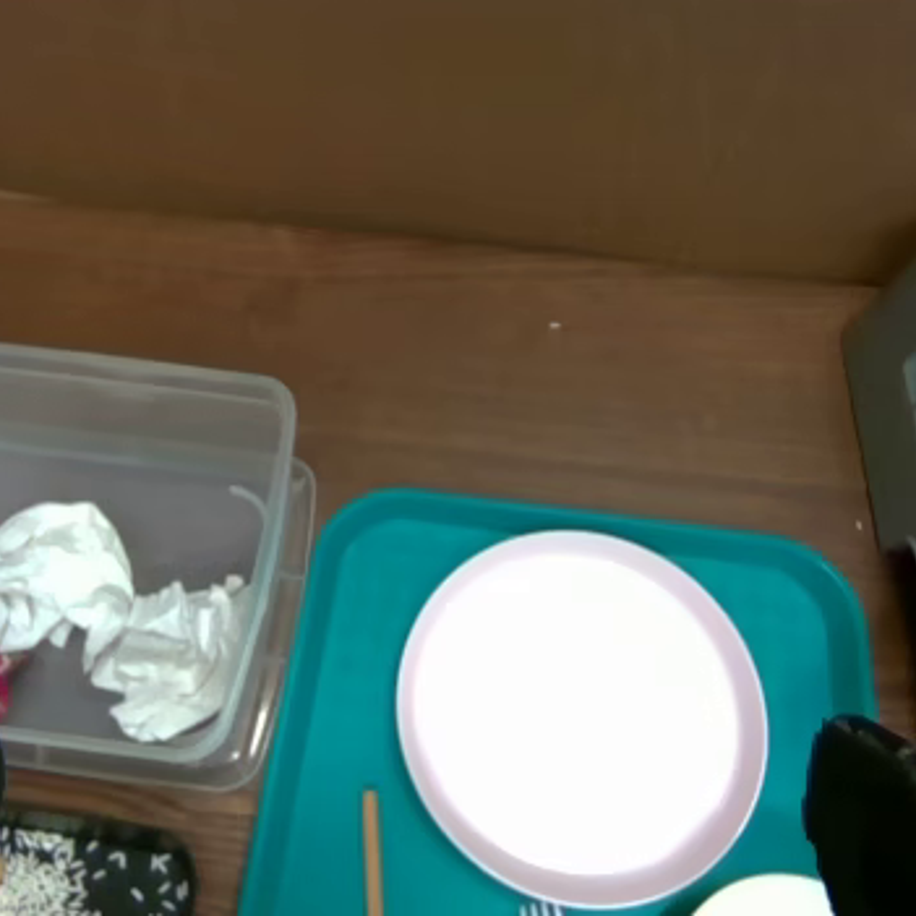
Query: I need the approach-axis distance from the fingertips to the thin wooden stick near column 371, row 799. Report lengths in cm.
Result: That'd be 23.2 centimetres.
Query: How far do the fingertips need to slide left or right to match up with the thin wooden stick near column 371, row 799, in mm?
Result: 18 millimetres left, approximately.
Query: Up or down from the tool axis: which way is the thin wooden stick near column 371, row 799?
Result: Move the gripper down.
